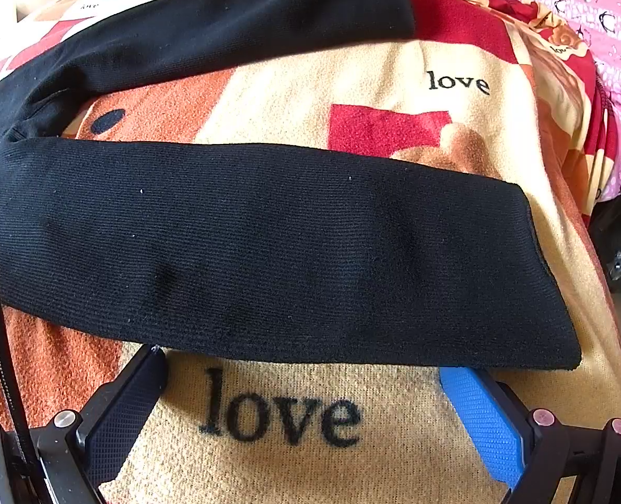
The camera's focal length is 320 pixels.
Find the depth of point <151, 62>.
~215 mm
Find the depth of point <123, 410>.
~73 mm
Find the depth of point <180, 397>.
~102 mm
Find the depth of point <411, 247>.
~115 mm
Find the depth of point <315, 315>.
~97 mm
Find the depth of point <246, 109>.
~203 mm
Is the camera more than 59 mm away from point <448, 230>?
yep
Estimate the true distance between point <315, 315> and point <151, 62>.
~255 mm
